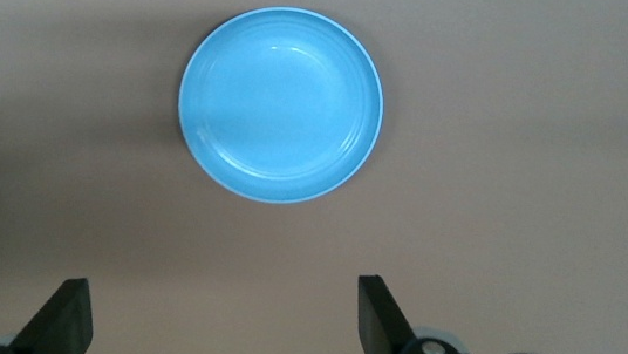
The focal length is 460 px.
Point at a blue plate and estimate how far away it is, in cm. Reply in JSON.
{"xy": [280, 103], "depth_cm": 45.5}
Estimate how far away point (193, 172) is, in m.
0.488
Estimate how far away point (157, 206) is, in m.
0.503
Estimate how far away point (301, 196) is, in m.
0.467
